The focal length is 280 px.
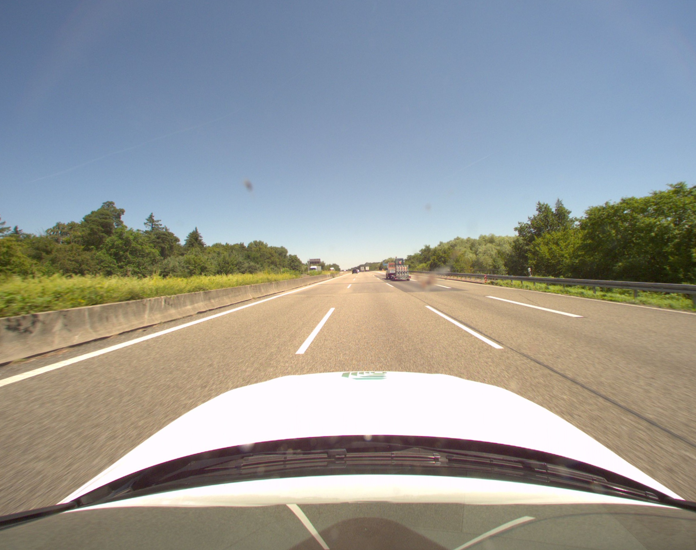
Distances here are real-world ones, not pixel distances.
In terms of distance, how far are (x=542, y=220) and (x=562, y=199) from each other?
2484 mm

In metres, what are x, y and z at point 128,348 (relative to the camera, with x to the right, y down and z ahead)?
(-4.51, 1.48, 5.99)

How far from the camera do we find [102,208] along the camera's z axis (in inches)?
2607

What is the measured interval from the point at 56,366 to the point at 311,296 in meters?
11.7

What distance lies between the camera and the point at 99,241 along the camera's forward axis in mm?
67752

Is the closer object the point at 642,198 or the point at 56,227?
the point at 642,198

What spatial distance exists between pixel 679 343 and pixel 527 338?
2.65 metres

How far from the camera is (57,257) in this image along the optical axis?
54.7 meters

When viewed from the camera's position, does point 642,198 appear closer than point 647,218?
Yes

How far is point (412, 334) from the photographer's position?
637 centimetres

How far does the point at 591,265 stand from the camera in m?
18.5

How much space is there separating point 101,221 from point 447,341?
264ft

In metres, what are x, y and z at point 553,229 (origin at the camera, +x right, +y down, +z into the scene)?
(18.84, -4.09, 24.39)

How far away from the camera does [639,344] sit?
5021mm

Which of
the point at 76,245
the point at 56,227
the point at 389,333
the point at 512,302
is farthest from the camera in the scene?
the point at 56,227

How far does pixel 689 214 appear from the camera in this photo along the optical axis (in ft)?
40.4

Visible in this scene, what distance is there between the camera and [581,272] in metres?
19.3

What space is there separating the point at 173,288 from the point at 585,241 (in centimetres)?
2429

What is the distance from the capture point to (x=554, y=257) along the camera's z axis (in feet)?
72.6

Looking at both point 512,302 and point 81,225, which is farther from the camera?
point 81,225

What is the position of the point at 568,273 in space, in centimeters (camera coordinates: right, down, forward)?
(1735, -10, 2099)

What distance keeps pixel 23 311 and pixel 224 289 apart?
24.7ft

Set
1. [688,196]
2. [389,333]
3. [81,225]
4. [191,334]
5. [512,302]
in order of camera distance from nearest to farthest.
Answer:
[389,333], [191,334], [512,302], [688,196], [81,225]
